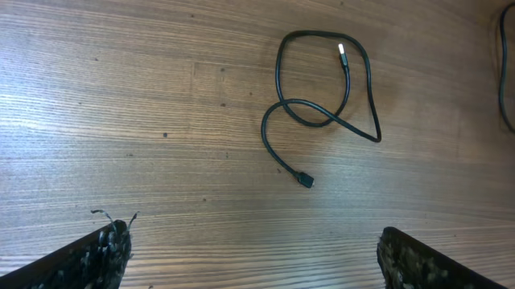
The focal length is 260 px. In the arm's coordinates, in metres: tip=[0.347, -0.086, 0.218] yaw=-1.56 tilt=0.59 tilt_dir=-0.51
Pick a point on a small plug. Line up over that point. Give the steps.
Small plug: pixel (304, 179)
Where the gripper would land: (195, 181)
Error right in the image ≈ 0.146 m
Error up in the image ≈ 0.000 m
Image right, in the arm's axes = (cos(yaw), sin(yaw)) = (cos(-1.56), sin(-1.56)) = (0.011, -1.000)
Image up, in the arm's axes = (-sin(yaw), cos(yaw)) = (1.000, 0.011)
Move = error right · image right + error up · image up = 0.146 · (0.011, -1.000) + 0.000 · (1.000, 0.011) = (0.002, -0.146) m
Target = tip + move = (0.347, -0.086) + (0.002, -0.146) = (0.349, -0.232) m
Length of the move = √(0.002² + (-0.146)²) = 0.146 m
Lined up before moving (within 0.02 m)? 0.146 ≥ 0.02, so no
